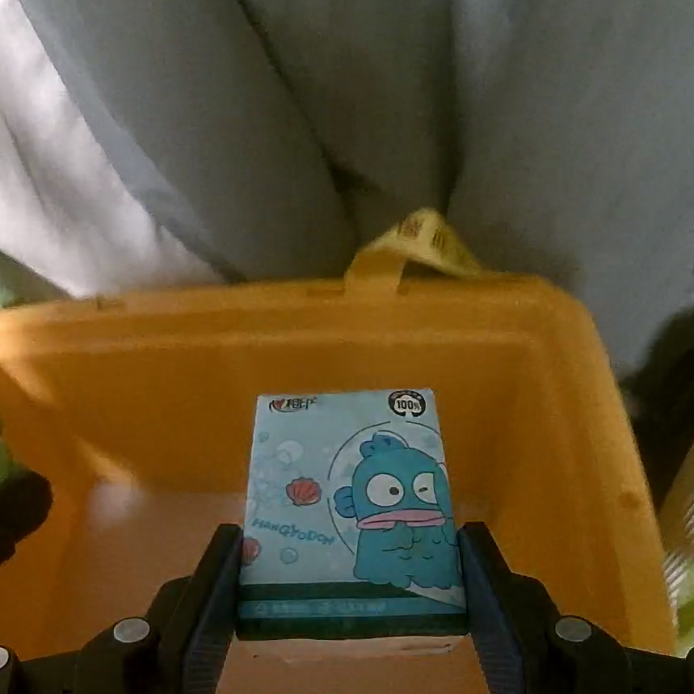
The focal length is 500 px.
Query: Looking at the small blue tissue pack, how wide is it? Give it in centimetres.
Result: About 4.7 centimeters
